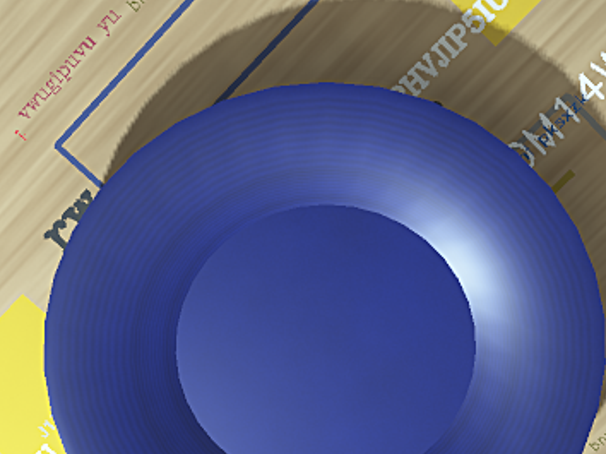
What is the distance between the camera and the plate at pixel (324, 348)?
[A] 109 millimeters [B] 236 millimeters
[B] 236 millimeters
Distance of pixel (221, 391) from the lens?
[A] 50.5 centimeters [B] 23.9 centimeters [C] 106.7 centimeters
[B] 23.9 centimeters
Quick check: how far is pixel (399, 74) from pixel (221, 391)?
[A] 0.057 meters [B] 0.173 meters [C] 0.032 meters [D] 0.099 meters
[D] 0.099 meters
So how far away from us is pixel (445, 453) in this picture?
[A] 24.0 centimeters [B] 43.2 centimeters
[A] 24.0 centimeters
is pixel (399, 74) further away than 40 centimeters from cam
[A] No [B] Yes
[A] No
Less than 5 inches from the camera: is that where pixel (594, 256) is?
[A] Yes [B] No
[B] No
